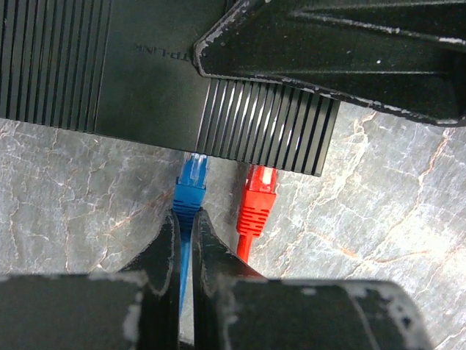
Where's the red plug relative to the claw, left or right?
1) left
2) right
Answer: 2)
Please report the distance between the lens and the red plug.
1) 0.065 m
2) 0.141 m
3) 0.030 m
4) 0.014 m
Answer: 2)
